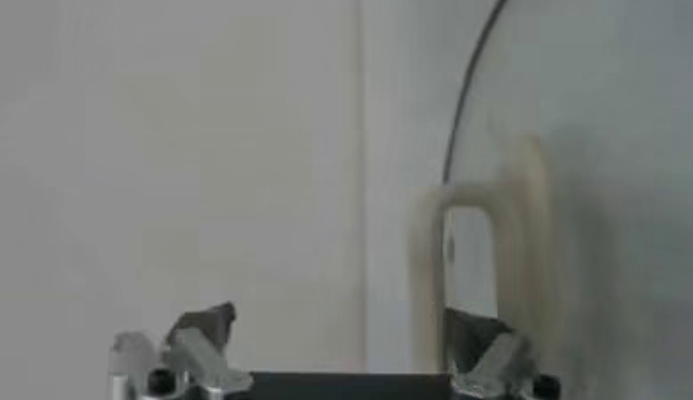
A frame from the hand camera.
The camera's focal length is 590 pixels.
> How much farther away does pixel <594, 146> sit than pixel <215, 397>? Tell me briefly.
Close to 8.2 cm.
> Find the depth of pixel <47, 212>. Tell me briefly.
It's roughly 50.5 cm from the lens.
> How far is pixel <594, 146> away from pixel <215, 397>? Tell me briefly.
That's roughly 16.9 cm.
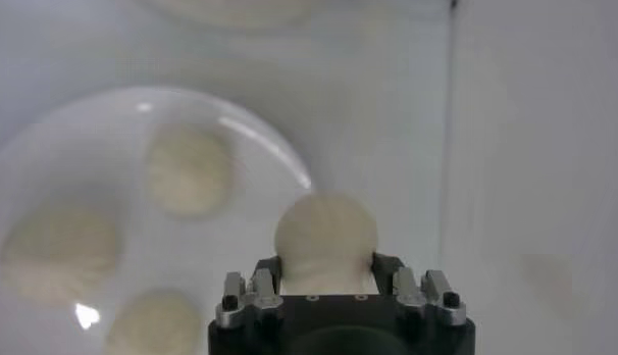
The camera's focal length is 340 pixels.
> Find the depth of the plate at <107, 115>. Tell me briefly.
It's roughly 30.1 cm from the lens.
> How far is pixel <185, 113> away from the plate at <107, 115>? Tell me briefly.
That's roughly 6.6 cm.
